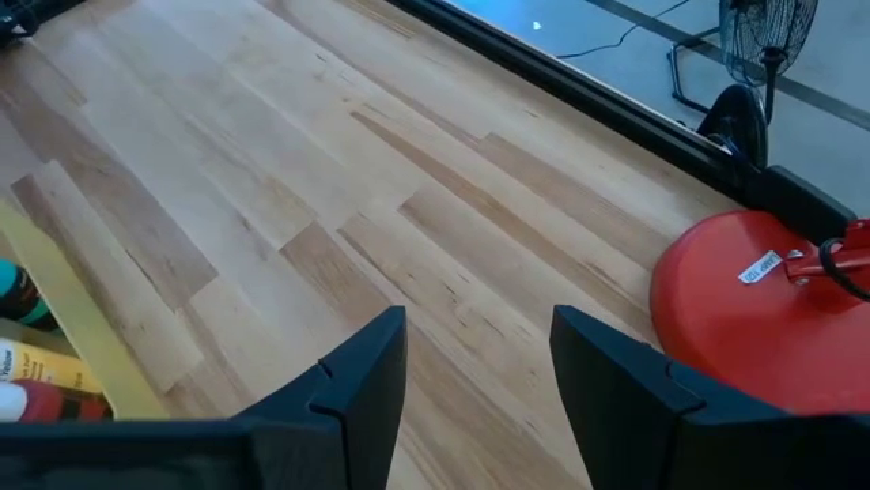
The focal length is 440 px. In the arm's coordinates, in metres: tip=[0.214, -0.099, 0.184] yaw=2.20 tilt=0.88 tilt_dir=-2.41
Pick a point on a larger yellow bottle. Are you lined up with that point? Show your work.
Larger yellow bottle: at (29, 362)
Spot straight below the gripper: (499, 424)
Offset right in the picture ≈ -0.271 m
Offset up in the picture ≈ 0.027 m
Picture right, in the arm's axes = (cos(yaw), sin(yaw)) = (cos(2.20), sin(2.20)) = (-0.589, 0.808)
Picture up, in the arm's axes = (-sin(yaw), cos(yaw)) = (-0.808, -0.589)
Move = offset right · picture right + offset up · picture up = -0.271 · (-0.589, 0.808) + 0.027 · (-0.808, -0.589) = (0.138, -0.235) m
New position = tip + move = (0.214, -0.099) + (0.138, -0.235) = (0.352, -0.334) m
Length of the move = √(0.138² + (-0.235)²) = 0.273 m
Lined up (within 0.02 m)? 0.273 ≥ 0.02, so no
